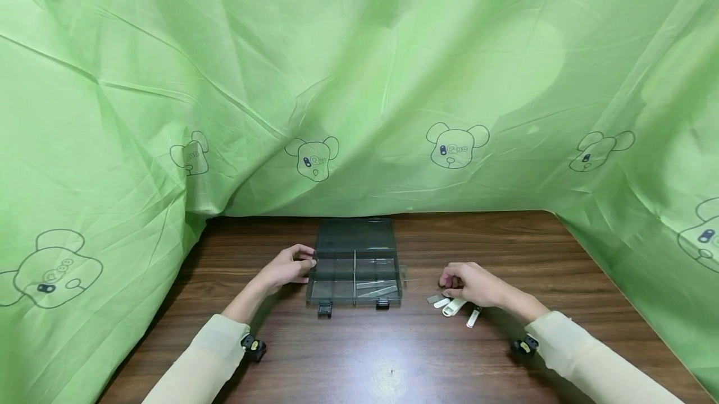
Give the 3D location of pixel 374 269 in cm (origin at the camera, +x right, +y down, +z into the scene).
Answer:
(2.9, 17.7, 61.1)

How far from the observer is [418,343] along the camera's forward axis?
1.594ft

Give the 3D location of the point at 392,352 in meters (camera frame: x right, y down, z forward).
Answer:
(0.057, 0.306, 0.477)

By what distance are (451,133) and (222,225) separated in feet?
2.172

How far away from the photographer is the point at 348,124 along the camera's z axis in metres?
0.496

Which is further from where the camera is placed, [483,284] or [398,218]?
[398,218]

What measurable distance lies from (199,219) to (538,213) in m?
0.942

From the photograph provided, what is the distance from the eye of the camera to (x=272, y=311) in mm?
544

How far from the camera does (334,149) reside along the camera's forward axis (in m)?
0.530

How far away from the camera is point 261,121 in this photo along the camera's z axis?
47.0 cm

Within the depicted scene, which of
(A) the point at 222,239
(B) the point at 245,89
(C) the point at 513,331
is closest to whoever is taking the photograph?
(B) the point at 245,89

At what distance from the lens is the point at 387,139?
515 mm

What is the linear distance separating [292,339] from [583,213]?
2.491 ft

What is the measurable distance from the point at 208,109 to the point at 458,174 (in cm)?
53.2

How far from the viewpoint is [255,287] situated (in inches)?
17.94

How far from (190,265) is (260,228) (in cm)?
19.0

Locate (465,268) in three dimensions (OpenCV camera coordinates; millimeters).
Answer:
(202, 145, 508)

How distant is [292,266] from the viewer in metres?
0.510

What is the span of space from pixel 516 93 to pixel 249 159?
0.513 metres

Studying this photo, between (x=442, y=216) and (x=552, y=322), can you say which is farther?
(x=442, y=216)

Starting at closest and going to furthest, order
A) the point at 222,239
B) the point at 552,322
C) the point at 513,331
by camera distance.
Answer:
the point at 552,322 < the point at 513,331 < the point at 222,239

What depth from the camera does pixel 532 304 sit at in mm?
425
